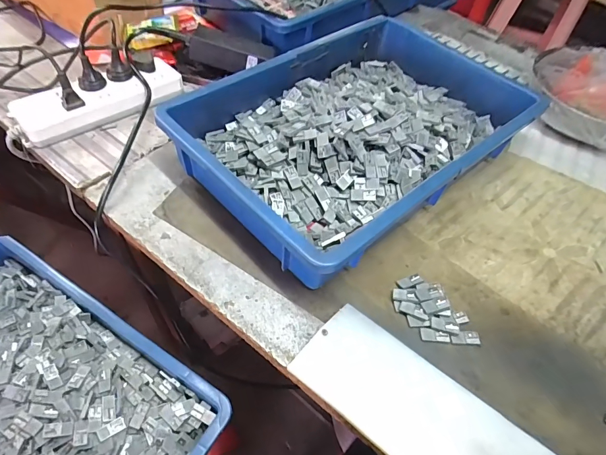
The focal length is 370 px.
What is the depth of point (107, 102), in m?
0.514
